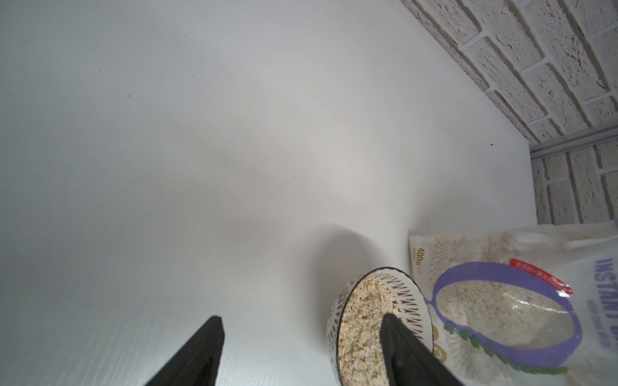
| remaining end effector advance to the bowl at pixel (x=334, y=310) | 59 mm |
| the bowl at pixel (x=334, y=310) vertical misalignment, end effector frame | down by 73 mm |
